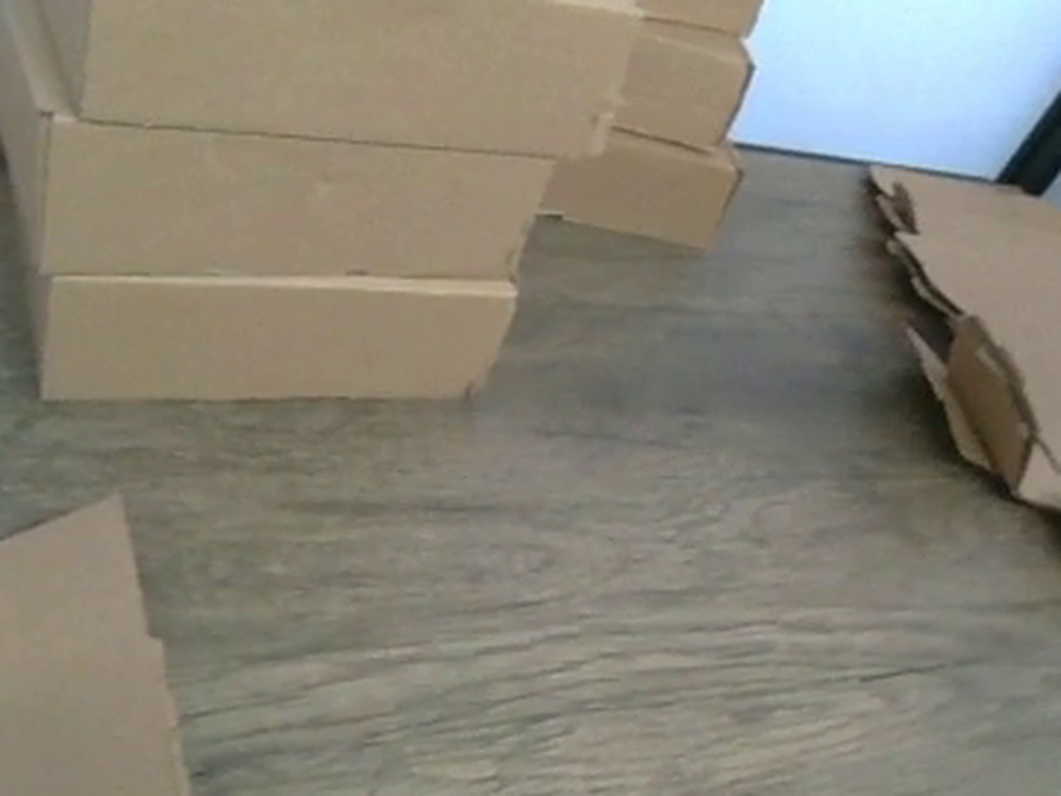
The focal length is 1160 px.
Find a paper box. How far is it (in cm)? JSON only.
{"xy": [665, 192], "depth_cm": 64.1}
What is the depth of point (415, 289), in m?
0.454
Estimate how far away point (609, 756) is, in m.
0.416
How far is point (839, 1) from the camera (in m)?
0.761
